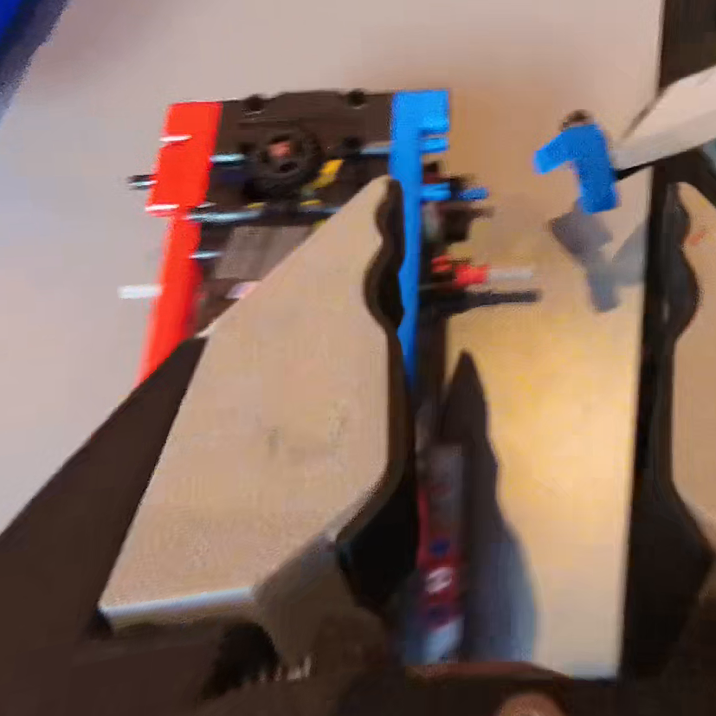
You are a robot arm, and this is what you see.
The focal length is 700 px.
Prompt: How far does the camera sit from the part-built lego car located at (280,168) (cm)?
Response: Estimated at 20.4 cm.

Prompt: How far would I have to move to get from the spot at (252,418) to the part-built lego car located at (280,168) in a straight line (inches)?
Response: Close to 5.2 in.

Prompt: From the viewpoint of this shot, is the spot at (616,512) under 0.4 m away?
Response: yes

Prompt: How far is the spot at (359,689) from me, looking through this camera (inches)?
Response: The depth is 2.3 in.

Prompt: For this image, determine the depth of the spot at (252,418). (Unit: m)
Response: The camera is 0.088 m from the spot at (252,418).

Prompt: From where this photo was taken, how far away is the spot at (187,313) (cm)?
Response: The depth is 21.2 cm.

